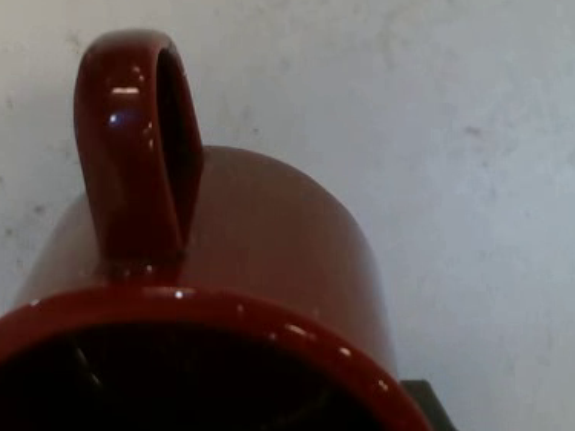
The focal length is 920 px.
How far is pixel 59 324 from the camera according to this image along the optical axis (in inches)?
4.84

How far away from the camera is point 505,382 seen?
259 millimetres

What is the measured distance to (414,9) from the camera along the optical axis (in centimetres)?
28.6

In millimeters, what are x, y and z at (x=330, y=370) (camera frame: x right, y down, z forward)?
(6, 21, 127)

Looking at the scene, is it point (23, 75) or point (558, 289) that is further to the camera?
point (23, 75)

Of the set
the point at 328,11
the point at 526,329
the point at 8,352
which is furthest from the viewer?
the point at 328,11

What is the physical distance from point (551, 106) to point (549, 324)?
0.204 feet

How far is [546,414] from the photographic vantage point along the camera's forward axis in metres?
0.255

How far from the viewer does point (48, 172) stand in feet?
0.973

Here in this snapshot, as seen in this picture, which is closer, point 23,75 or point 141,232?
point 141,232

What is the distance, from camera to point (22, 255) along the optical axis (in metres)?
0.292

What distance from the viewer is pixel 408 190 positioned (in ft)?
0.902

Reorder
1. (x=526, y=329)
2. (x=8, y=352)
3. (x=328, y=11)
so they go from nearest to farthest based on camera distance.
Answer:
(x=8, y=352)
(x=526, y=329)
(x=328, y=11)

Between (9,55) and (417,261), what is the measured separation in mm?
150

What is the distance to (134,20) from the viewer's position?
0.302 metres

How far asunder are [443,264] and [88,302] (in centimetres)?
16.3

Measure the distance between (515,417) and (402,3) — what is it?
0.126m

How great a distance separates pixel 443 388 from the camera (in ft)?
0.855

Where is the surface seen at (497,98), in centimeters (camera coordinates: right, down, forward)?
(6.0, -3.3, 27.6)

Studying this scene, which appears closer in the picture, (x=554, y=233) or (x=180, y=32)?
(x=554, y=233)

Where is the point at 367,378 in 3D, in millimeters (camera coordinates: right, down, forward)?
(11, 22, 128)

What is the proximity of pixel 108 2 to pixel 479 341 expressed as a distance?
0.522ft

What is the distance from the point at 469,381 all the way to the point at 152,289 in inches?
6.25
